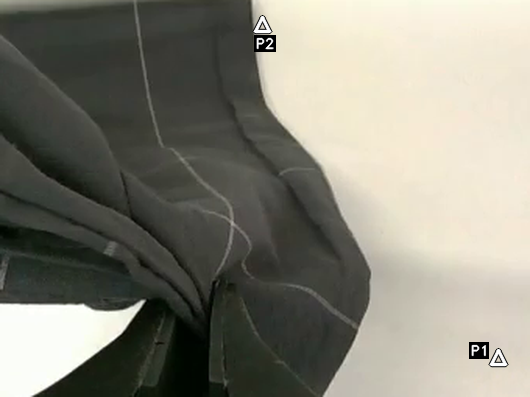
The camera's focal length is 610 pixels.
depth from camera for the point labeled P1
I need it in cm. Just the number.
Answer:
37.3
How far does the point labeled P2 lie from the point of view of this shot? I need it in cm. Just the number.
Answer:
37.6
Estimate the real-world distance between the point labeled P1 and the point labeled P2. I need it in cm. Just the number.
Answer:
24.6
